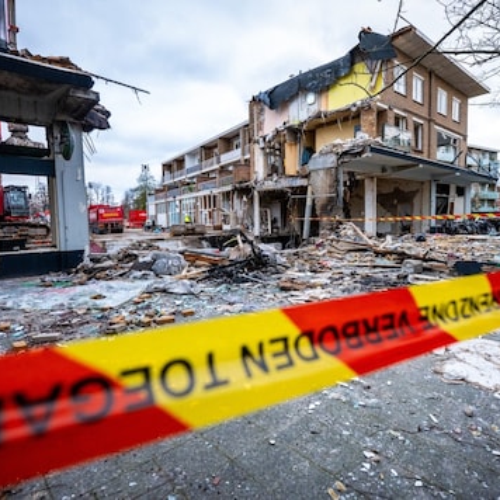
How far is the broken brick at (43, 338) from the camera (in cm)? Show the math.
Edge pixels: (29, 339), (61, 336)
True size ≈ 36.0 cm
Size in the image = √((61 − 29)² + (339 − 336)²) = 32 px
Focal length ≈ 330 px
Distance = focal length × true size / size in the image = 330 × 36.0 / 32 = 371.2 cm
